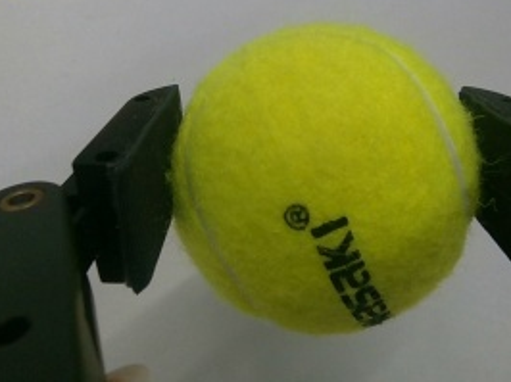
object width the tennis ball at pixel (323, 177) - 66mm.
